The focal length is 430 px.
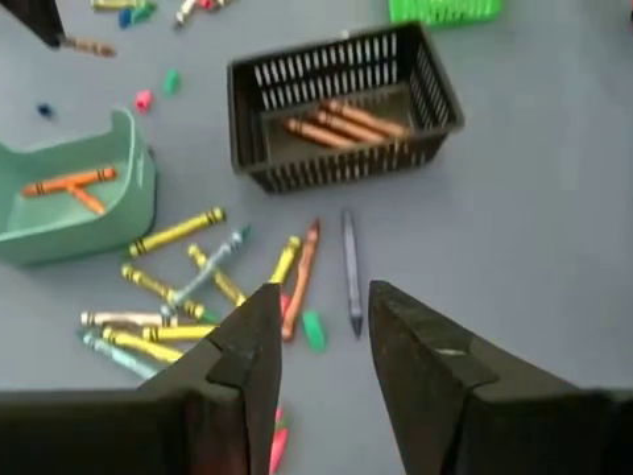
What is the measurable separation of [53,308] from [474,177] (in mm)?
333

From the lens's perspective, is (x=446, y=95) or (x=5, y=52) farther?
(x=5, y=52)

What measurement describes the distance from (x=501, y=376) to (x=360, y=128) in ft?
0.994

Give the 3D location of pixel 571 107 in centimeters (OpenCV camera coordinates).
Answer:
(19.2, -9.8, 34.0)

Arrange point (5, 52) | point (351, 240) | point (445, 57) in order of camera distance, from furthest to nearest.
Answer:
1. point (5, 52)
2. point (445, 57)
3. point (351, 240)

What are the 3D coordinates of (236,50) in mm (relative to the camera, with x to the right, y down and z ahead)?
(-80, -186, 424)

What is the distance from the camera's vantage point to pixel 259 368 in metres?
0.070

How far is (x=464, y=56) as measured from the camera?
0.379m

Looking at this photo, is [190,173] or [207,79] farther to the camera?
[207,79]

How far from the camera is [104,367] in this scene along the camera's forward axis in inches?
11.39

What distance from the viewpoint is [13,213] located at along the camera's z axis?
0.357 metres

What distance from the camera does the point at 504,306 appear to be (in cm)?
27.7

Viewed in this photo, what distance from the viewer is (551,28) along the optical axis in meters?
0.380

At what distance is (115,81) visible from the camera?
428mm

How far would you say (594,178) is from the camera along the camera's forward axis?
0.310 meters

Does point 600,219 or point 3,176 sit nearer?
point 600,219

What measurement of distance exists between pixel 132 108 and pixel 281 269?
0.241 metres

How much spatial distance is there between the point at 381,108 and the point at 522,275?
6.63 inches

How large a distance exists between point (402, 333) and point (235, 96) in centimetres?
28.3

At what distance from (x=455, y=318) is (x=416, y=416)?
0.692 feet

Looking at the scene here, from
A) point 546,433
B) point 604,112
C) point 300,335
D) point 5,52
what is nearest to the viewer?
point 546,433

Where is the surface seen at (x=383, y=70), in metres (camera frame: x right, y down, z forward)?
(0.054, -0.137, 0.358)

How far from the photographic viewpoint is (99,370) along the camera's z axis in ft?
0.948
